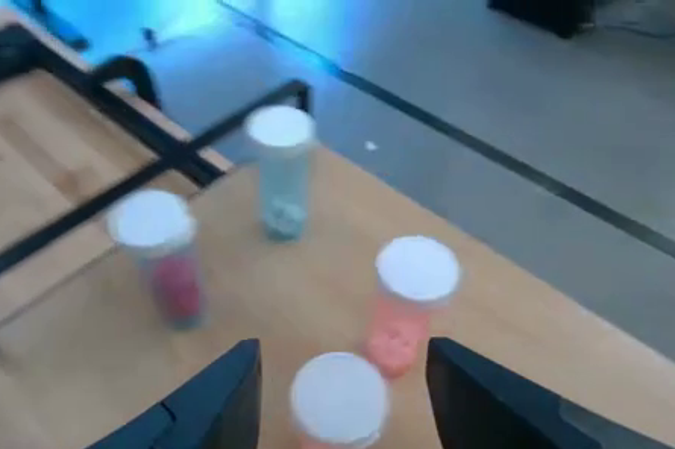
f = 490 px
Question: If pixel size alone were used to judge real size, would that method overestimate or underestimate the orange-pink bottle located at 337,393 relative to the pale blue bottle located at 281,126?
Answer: Overestimate.

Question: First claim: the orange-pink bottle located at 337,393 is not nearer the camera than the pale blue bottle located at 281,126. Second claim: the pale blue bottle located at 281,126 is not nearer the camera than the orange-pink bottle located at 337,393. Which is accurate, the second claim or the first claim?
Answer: The second claim.

